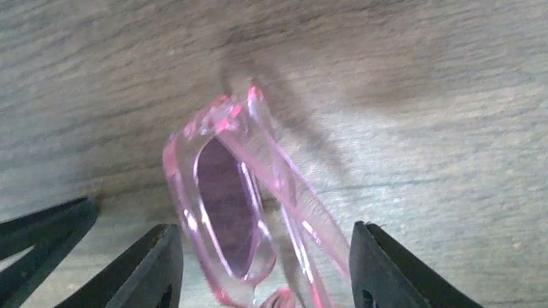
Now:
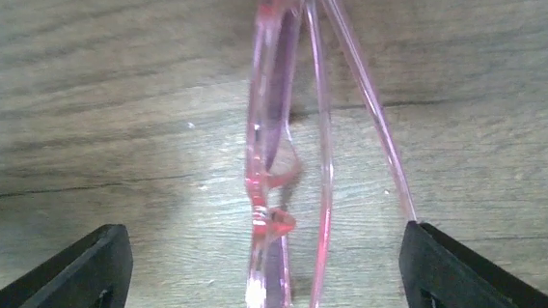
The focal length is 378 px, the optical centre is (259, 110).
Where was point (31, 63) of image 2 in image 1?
[53, 159]
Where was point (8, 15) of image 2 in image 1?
[29, 120]
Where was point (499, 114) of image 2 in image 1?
[490, 190]
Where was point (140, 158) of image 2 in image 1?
hidden
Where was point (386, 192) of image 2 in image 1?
hidden
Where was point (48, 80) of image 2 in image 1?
[69, 173]
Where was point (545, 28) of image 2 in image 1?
[526, 112]
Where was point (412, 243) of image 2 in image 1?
on the gripper
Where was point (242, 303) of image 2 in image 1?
out of view
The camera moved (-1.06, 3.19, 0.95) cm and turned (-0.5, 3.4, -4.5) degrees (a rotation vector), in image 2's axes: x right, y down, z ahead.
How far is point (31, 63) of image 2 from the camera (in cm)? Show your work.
In image 1: (53, 159)
Lens distortion: small
With the camera's turn undone = (53, 159) rotated by (0.5, -3.4, 4.5) degrees = (20, 140)
Parallax in y = 140 - 63 = 77 px
Pixels from centre = 140 - 110 = 30 px
Depth = (focal length · move down - pixels from centre · move ahead) / parallax = (378 · 3.19 - 30 · 0.95) / 77 = (1205.82 - 28.5) / 77 = 1177.32 / 77 = 15.3 cm
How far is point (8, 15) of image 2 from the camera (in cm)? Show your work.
In image 1: (29, 120)
Lens distortion: small
With the camera's turn undone = (29, 120) rotated by (0.5, -3.4, 4.5) degrees = (-3, 97)
Parallax in y = 97 - 15 = 82 px
Pixels from centre = 97 - 110 = -13 px
Depth = (focal length · move down - pixels from centre · move ahead) / parallax = (378 · 3.19 - (-13) · 0.95) / 82 = (1205.82 - (-12.35)) / 82 = 1218.17 / 82 = 14.9 cm
